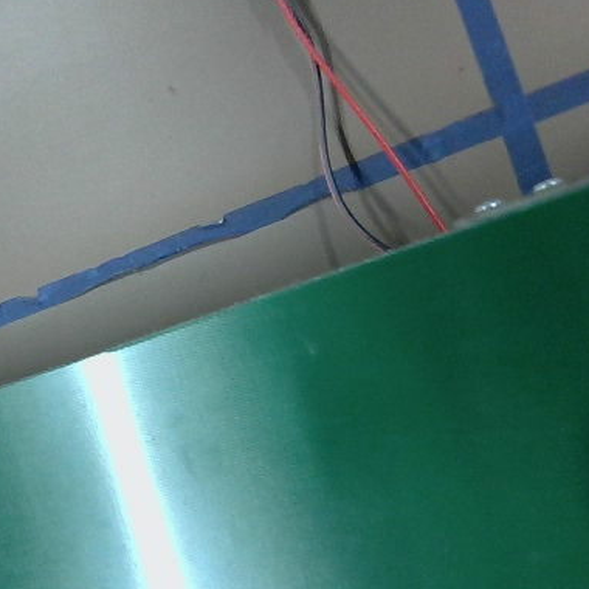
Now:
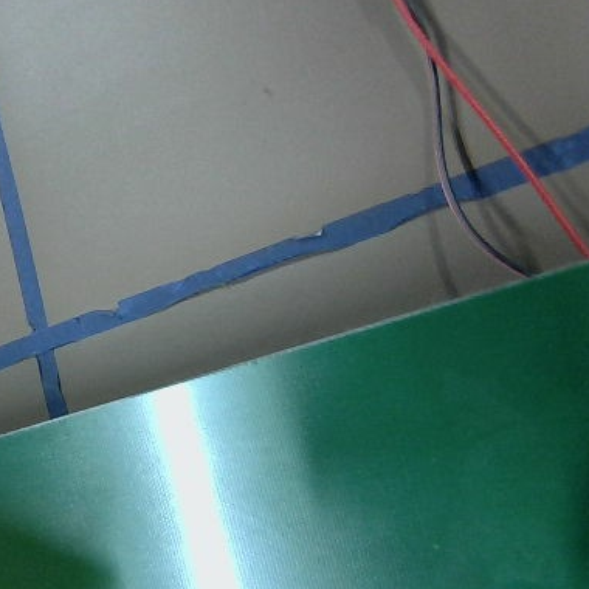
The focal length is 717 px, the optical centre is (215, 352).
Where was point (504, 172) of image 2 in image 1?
[381, 165]
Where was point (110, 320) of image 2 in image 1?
[31, 306]
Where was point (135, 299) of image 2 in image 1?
[54, 286]
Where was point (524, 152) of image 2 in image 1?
[398, 147]
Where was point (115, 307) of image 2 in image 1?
[35, 294]
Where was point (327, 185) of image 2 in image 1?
[227, 177]
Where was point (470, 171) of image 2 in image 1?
[352, 164]
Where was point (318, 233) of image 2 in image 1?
[220, 221]
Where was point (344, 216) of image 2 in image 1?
[243, 205]
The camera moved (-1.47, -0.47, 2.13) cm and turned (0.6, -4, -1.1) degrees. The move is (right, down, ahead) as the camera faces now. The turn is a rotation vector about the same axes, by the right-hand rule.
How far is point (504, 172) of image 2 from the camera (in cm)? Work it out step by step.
In image 1: (381, 165)
Lens distortion: small
Corrected for the turn = (381, 165) rotated by (-0.6, 4, 1.1) degrees = (438, 173)
Parallax in x = 438 − 504 = -66 px
Pixels from centre = 438 − 215 = 223 px
Depth = (focal length × move right − pixels from centre × move ahead) / parallax = (717 × (-1.47) − 223 × 2.13) / (-66) = (-1053.99 − 474.99) / (-66) = -1528.98 / (-66) = 23.2 cm
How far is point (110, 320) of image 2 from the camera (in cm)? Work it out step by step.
In image 1: (31, 306)
Lens distortion: small
Corrected for the turn = (31, 306) rotated by (-0.6, 4, 1.1) degrees = (84, 311)
Parallax in x = 84 − 110 = -26 px
Pixels from centre = 84 − 215 = -131 px
Depth = (focal length × move right − pixels from centre × move ahead) / parallax = (717 × (-1.47) − (-131) × 2.13) / (-26) = (-1053.99 − (-279.03)) / (-26) = -774.96 / (-26) = 29.8 cm
